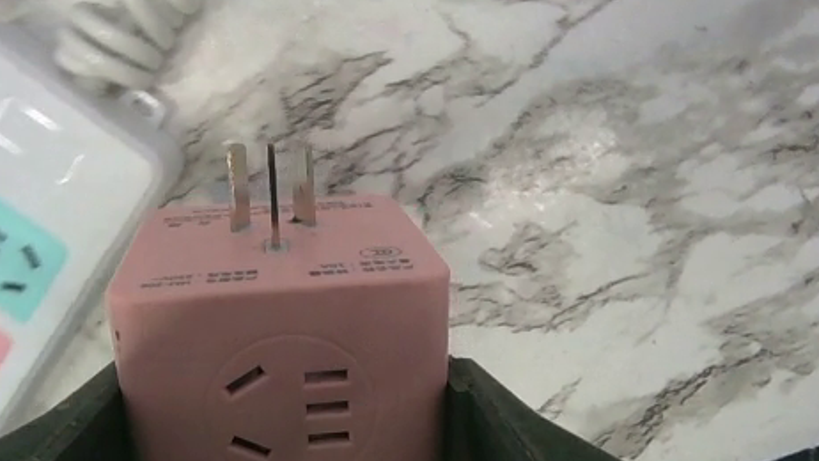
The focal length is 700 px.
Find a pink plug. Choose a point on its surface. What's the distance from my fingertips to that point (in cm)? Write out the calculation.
Where the fingertips would meet: pixel (306, 374), depth ≈ 14.9 cm
Pink plug: pixel (282, 341), depth ≈ 11.8 cm
Forward = object depth − fingertip depth = 11.8 − 14.9 = -3.1 cm
Right of the fingertips ≈ -0.3 cm
Down from the fingertips ≈ -1.0 cm
Distance = √(forward² + right² + down²) = √((-3.1)² + (-0.3)² + (-1.0)²) = 3.3 cm
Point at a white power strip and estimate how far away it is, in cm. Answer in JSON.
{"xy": [15, 188], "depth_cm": 22.5}
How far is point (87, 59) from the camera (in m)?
0.211
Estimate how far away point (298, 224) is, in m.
0.144
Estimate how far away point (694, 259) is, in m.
0.252
